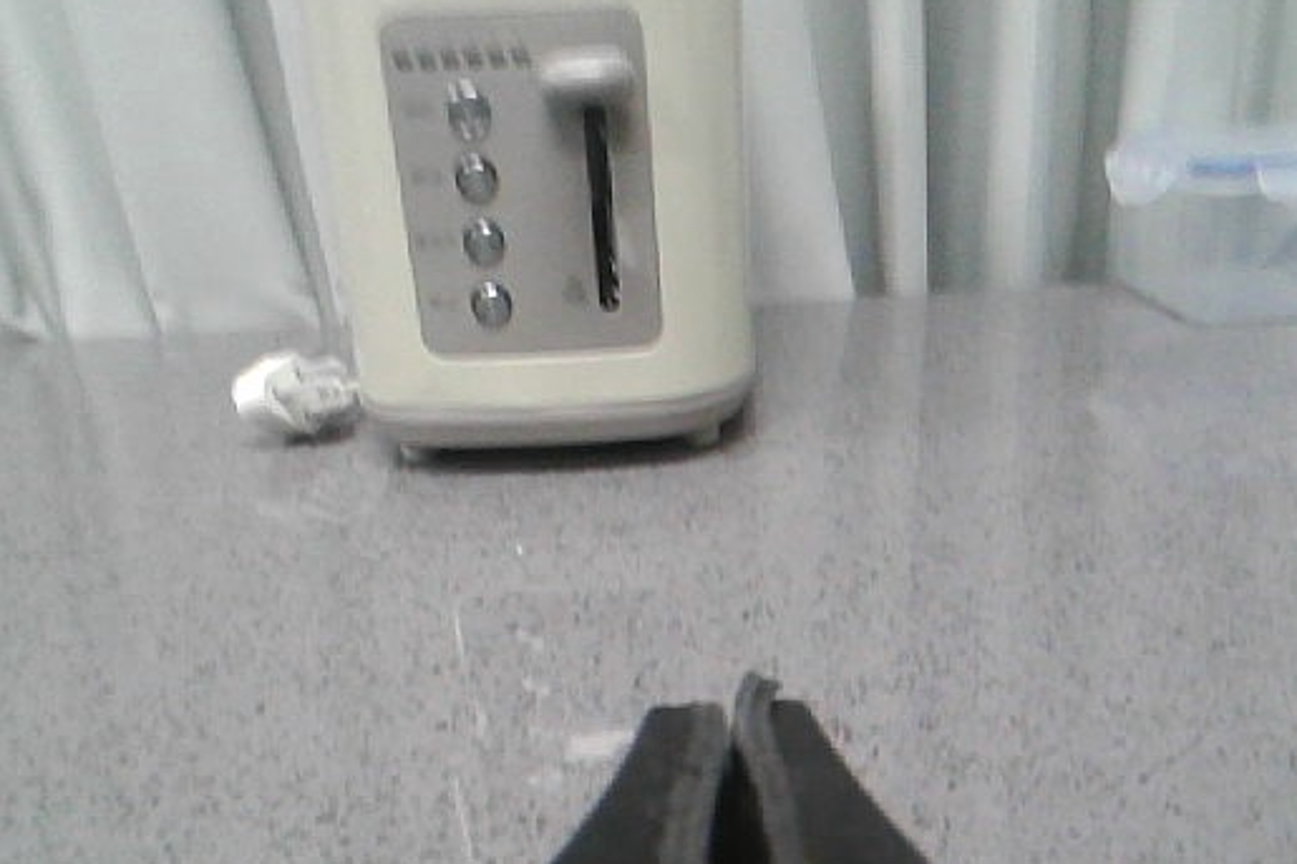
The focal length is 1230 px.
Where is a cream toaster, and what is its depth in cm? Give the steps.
Location: (550, 190)
Endpoints: (327, 205), (743, 188)
Span in pixels = √((743 - 327)² + (205 - 188)²) = 416 px
Real span ≈ 14.3 cm
Depth = focal length · real span / span in pixels = 1230 · 14.3 / 416 = 42.3 cm
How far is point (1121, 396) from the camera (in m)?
0.51
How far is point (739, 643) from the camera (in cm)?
32.8
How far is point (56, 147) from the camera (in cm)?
65.0
